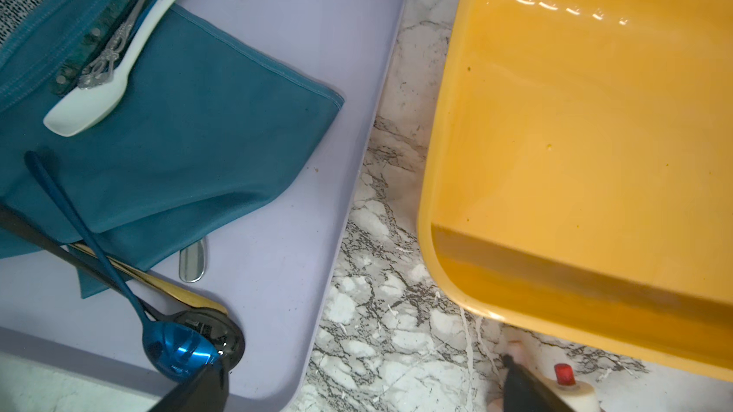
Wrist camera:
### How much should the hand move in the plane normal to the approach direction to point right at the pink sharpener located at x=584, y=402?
12.4 centimetres to the right, then 7.0 centimetres down.

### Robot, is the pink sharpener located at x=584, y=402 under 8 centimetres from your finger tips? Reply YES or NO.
NO.

